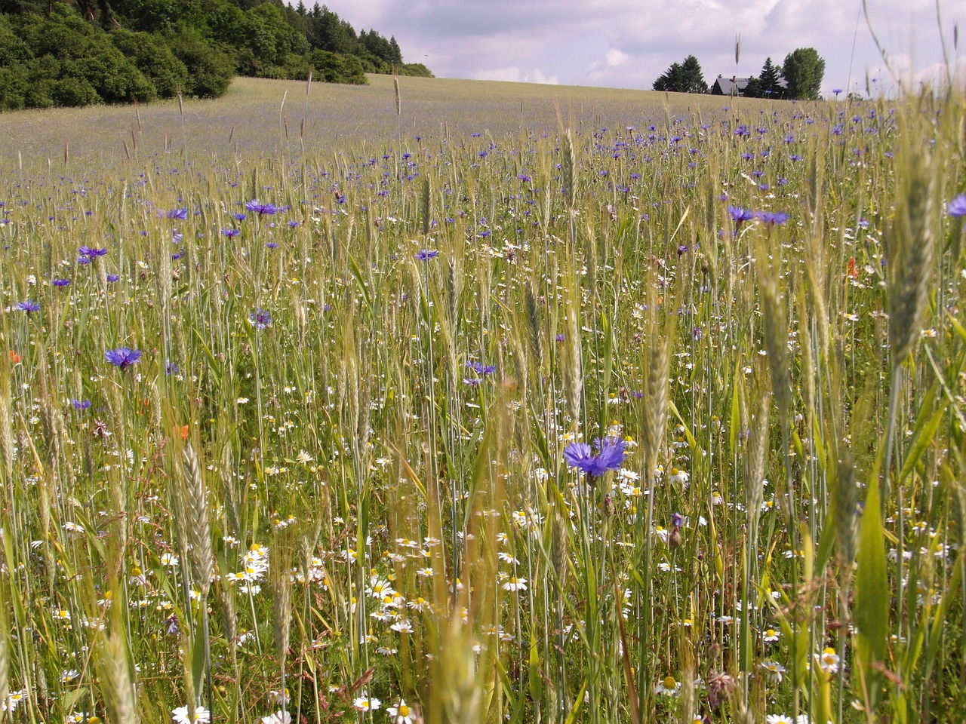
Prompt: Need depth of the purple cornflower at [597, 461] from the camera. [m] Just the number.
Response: 0.672

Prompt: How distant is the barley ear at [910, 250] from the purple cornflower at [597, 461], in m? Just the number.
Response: 0.286

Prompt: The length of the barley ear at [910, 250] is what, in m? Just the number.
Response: 0.106

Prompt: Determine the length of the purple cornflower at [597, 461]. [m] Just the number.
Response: 0.044

